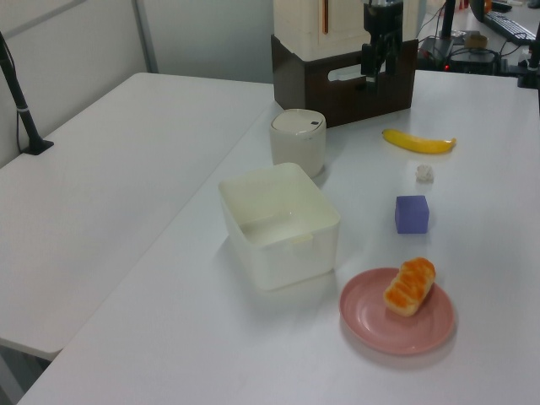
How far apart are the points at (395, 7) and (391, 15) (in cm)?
2.1
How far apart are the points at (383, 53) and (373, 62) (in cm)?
3.9
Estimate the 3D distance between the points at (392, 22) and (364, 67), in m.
0.097
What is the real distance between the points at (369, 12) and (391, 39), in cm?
8.3
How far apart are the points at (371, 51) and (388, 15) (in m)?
0.070
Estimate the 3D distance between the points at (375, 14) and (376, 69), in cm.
10.3
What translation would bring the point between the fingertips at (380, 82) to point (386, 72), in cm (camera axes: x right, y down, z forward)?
1.9, -2.8, 2.7
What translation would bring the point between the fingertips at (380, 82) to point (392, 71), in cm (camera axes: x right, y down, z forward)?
2.9, -2.8, 1.8
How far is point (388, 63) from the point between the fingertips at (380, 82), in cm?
4.9
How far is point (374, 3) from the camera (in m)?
0.953
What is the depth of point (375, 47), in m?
0.980
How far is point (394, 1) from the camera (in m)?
0.945
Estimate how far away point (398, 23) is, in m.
0.984
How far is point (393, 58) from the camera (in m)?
1.088
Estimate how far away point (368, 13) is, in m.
0.981
